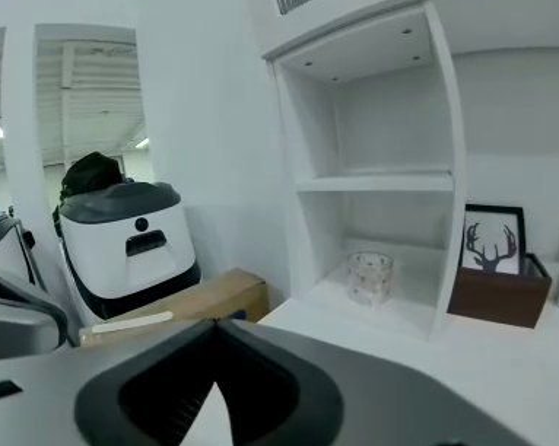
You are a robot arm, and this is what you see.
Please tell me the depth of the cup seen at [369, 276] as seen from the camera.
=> Roughly 41.9 cm
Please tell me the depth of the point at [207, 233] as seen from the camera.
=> Roughly 109.5 cm
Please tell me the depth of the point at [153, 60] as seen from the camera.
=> Roughly 105.5 cm
